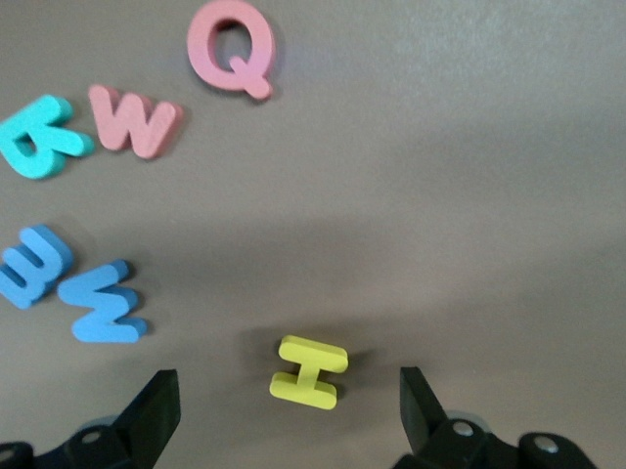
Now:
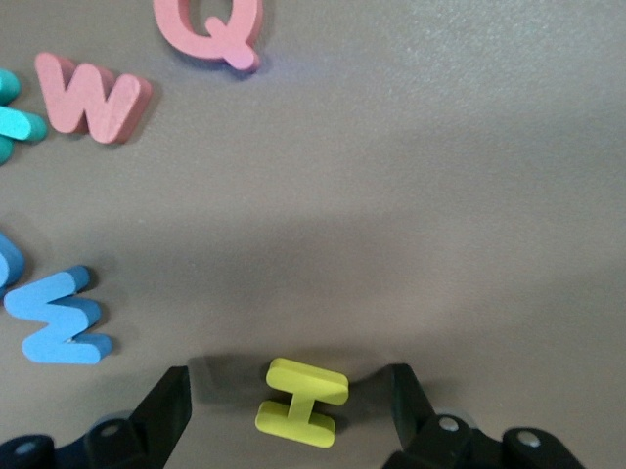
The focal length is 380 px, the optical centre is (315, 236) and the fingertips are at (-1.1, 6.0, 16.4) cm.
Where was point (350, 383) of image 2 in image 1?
[349, 355]
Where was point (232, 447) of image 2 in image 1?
[249, 410]
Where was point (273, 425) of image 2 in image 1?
[284, 391]
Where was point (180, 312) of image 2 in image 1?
[205, 298]
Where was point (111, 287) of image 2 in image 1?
[147, 278]
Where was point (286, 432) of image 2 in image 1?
[295, 397]
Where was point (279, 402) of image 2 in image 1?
[290, 372]
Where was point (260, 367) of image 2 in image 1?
[273, 342]
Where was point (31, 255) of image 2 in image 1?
[79, 251]
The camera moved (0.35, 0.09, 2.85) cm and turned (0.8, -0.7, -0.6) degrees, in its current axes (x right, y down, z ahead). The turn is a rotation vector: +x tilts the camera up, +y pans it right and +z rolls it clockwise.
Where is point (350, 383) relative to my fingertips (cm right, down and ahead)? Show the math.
Same point in image 1: (349, 355)
Lens distortion: small
With the camera's turn undone = (349, 355) rotated by (-0.8, 0.7, 0.6) degrees = (353, 361)
Shift in y = 361 - 383 = -22 px
Pixels from centre = 361 - 236 = 125 px
Depth = (focal length * move down - pixels from centre * move ahead) / shift = (380 * 0.09 - 125 * 2.85) / (-22) = (34.2 - 356.25) / (-22) = -322.05 / (-22) = 14.6 cm
Right of the camera = (x - centre x) * depth / focal length = (350 - 315) * 14.6 / 380 = 1.3 cm
Down from the camera = (y - centre y) * depth / focal length = (383 - 236) * 14.6 / 380 = 5.6 cm
Offset = (right, down, depth) - fingertips = (1.3, 5.6, 14.6) - (-1.1, 6.0, 16.4) = (2.4, -0.4, -1.8) cm
Would the fingertips close on that exact spot? maybe
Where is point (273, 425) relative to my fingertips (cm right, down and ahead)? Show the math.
Same point in image 1: (284, 391)
Lens distortion: small
With the camera's turn undone = (284, 391) rotated by (-0.8, 0.7, 0.6) degrees = (287, 397)
Shift in y = 397 - 425 = -28 px
Pixels from centre = 397 - 236 = 161 px
Depth = (focal length * move down - pixels from centre * move ahead) / shift = (380 * 0.09 - 161 * 2.85) / (-28) = (34.2 - 458.85) / (-28) = -424.65 / (-28) = 15.2 cm
Right of the camera = (x - centre x) * depth / focal length = (273 - 315) * 15.2 / 380 = -1.7 cm
Down from the camera = (y - centre y) * depth / focal length = (425 - 236) * 15.2 / 380 = 7.6 cm
Offset = (right, down, depth) - fingertips = (-1.7, 7.6, 15.2) - (-1.1, 6.0, 16.4) = (-0.6, 1.6, -1.2) cm
Would the fingertips close on that exact spot? maybe
